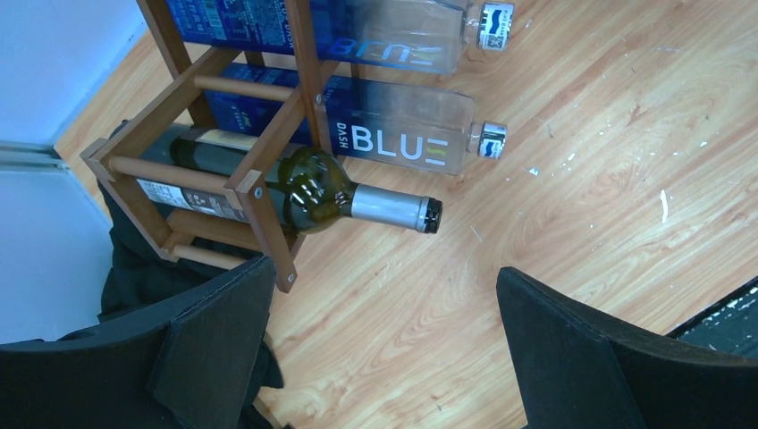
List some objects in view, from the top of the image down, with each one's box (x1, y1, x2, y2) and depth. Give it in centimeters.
1. wooden wine rack: [81, 0, 339, 293]; 26.3 cm
2. blue glass bottle: [166, 0, 515, 74]; 28.7 cm
3. blue glass bottle: [206, 63, 507, 174]; 35.0 cm
4. green wine bottle: [138, 124, 442, 233]; 29.9 cm
5. black cloth: [98, 184, 283, 429]; 48.9 cm

